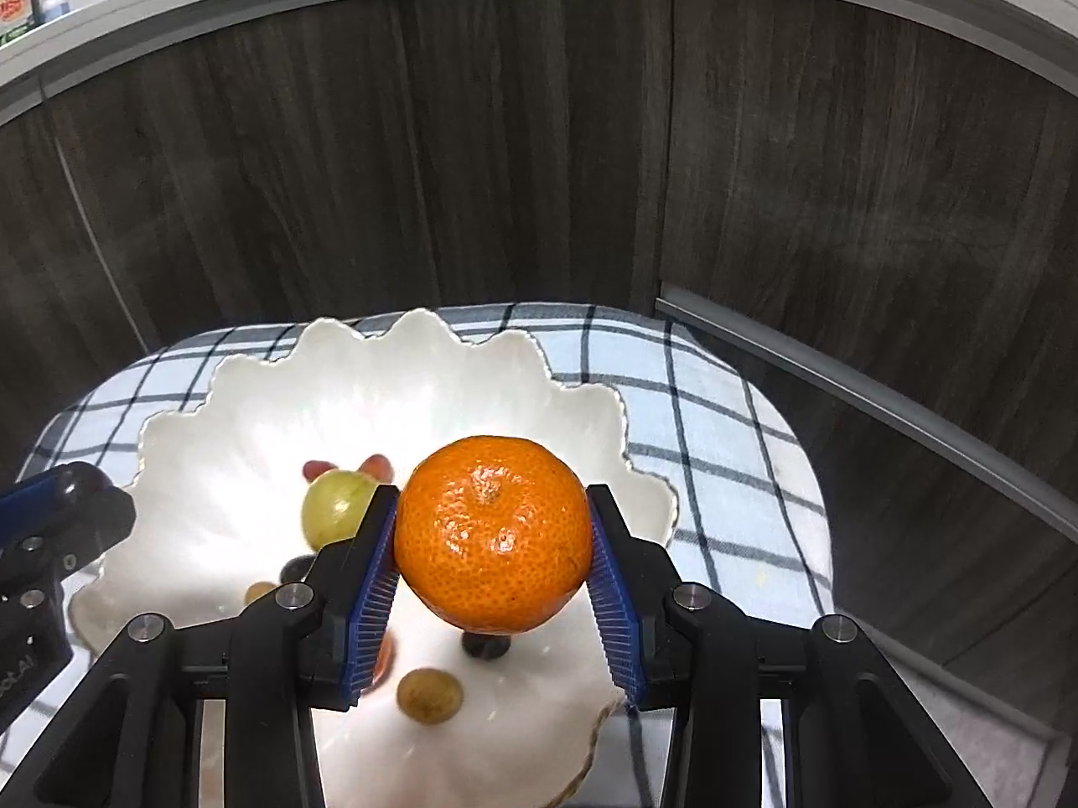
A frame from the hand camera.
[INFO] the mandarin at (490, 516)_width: 4 cm
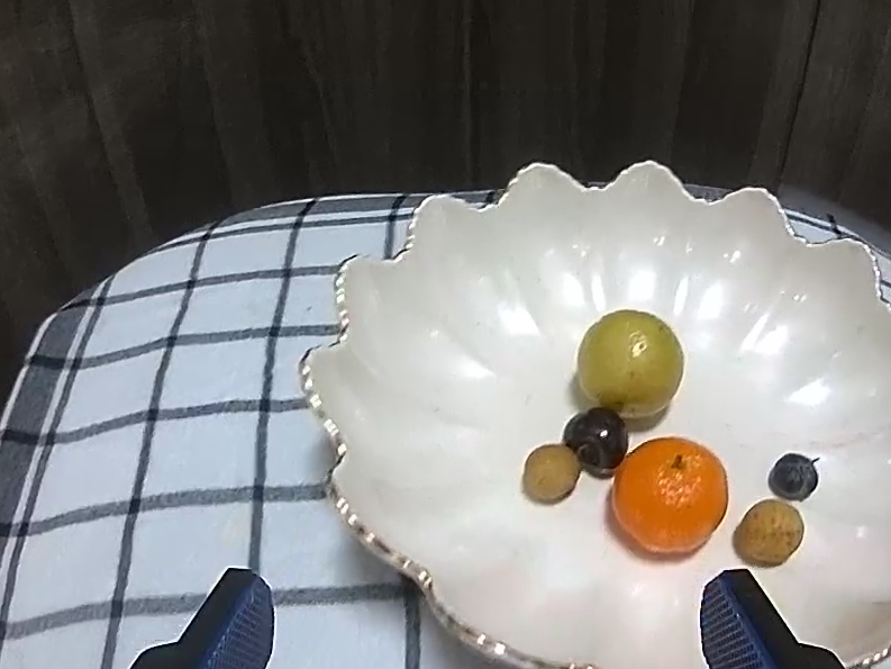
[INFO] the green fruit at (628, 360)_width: 5 cm
